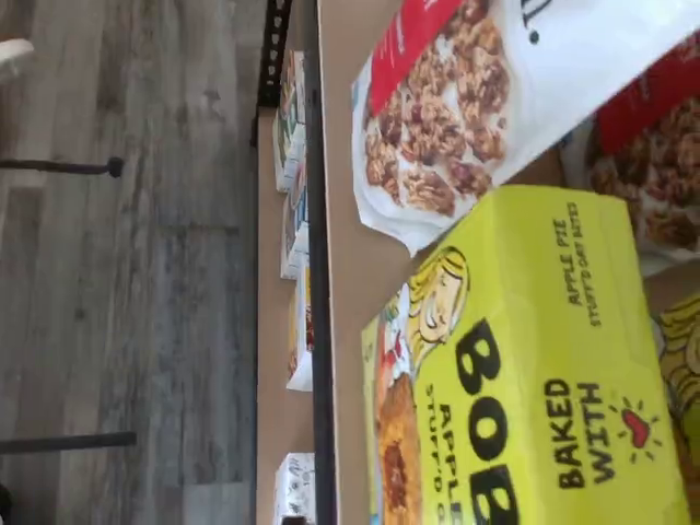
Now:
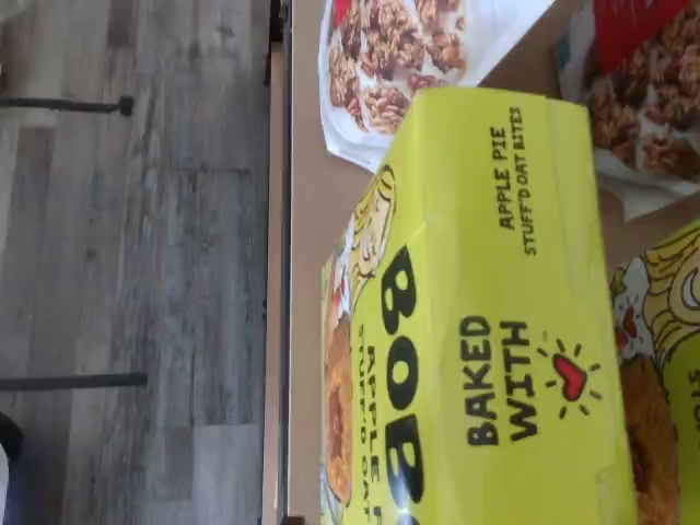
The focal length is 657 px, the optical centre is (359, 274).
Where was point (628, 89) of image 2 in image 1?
[630, 169]
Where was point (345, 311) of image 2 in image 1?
[403, 371]
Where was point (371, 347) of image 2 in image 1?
[445, 405]
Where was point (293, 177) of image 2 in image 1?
[331, 247]
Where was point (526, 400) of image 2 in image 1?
[604, 449]
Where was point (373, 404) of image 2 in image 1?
[451, 456]
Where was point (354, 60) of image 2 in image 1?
[394, 147]
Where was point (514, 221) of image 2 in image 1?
[580, 298]
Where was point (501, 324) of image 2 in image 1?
[578, 385]
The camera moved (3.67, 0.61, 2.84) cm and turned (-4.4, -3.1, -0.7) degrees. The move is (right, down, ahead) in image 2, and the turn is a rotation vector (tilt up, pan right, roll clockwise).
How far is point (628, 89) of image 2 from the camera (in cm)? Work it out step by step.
Same point in image 1: (630, 169)
Lens distortion: small
With the camera's turn undone = (630, 169) rotated by (4.4, 3.1, 0.7) degrees = (679, 117)
Disparity in x = 679 - 628 = 51 px
Pixels from centre = 679 - 359 = 320 px
Depth = (focal length · move right - pixels from centre · move ahead) / disparity = (657 · 3.67 - 320 · 2.84) / 51 = (2411.19 - 908.8) / 51 = 1502.39 / 51 = 29.5 cm
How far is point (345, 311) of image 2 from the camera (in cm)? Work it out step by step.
Same point in image 1: (403, 371)
Lens distortion: small
With the camera's turn undone = (403, 371) rotated by (4.4, 3.1, 0.7) degrees = (437, 321)
Disparity in x = 437 - 345 = 92 px
Pixels from centre = 437 - 359 = 78 px
Depth = (focal length · move right - pixels from centre · move ahead) / disparity = (657 · 3.67 - 78 · 2.84) / 92 = (2411.19 - 221.52) / 92 = 2189.67 / 92 = 23.8 cm
